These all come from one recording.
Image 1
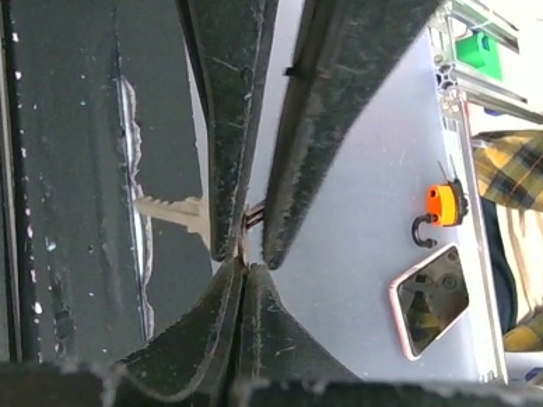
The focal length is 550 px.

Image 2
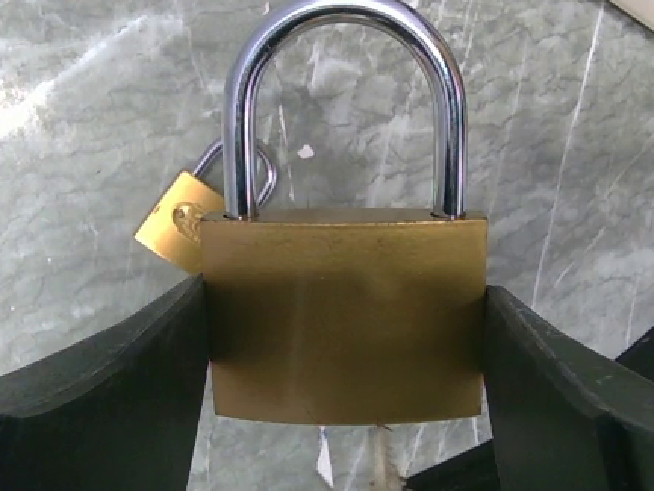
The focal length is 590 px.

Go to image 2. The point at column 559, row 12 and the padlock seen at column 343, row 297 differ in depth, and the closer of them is the padlock seen at column 343, row 297.
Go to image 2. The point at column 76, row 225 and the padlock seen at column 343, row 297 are 13 cm apart.
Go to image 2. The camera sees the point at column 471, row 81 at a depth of 28 cm.
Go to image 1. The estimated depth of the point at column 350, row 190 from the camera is 49 cm.
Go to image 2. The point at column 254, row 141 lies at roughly 14 cm from the camera.
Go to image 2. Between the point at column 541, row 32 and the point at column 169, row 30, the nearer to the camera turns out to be the point at column 169, row 30.
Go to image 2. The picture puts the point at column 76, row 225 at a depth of 22 cm.
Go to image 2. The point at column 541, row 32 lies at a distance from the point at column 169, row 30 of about 18 cm.
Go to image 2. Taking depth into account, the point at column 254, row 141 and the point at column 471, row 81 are 17 cm apart.
